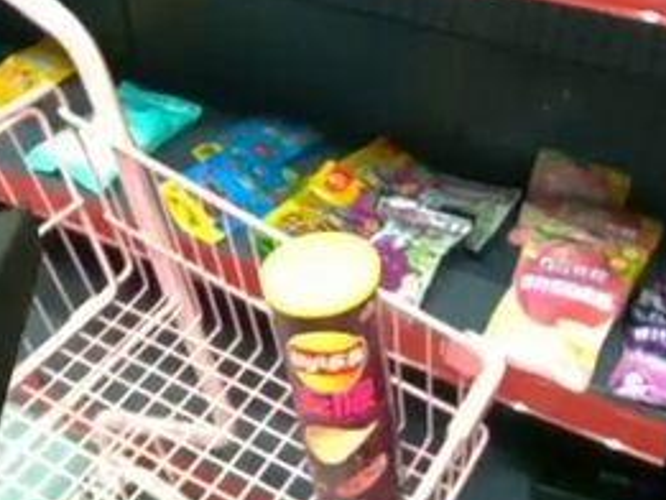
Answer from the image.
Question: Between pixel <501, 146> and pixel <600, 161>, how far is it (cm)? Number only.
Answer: 11.5

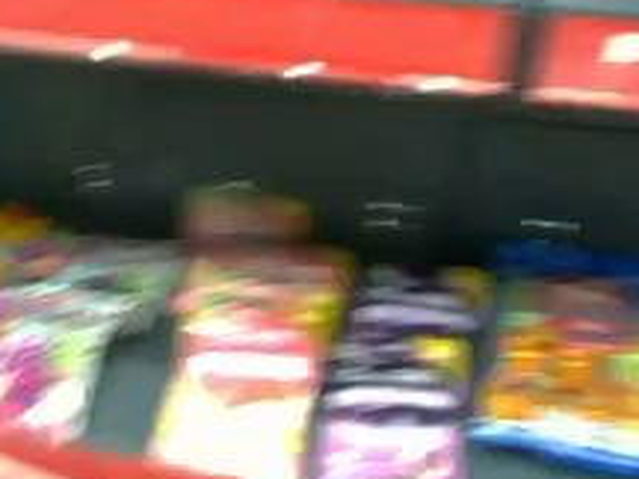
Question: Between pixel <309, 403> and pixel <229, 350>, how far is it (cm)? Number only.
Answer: 8.1

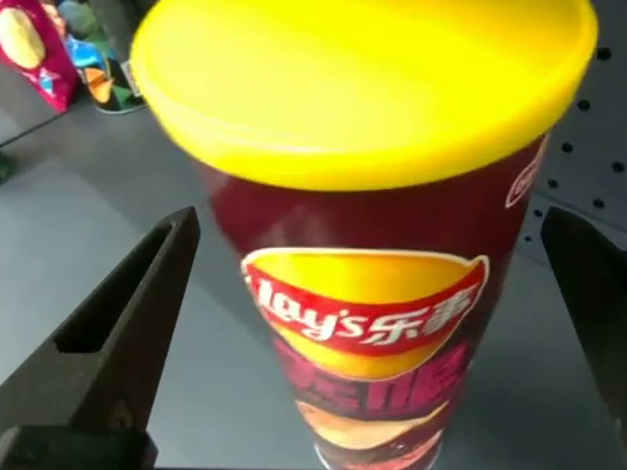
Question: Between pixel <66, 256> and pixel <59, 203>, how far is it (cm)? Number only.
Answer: 6.1

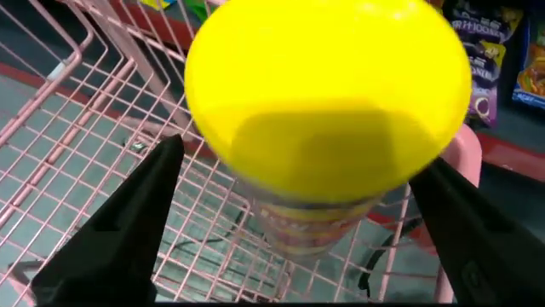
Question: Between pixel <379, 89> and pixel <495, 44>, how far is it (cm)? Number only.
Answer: 54.6

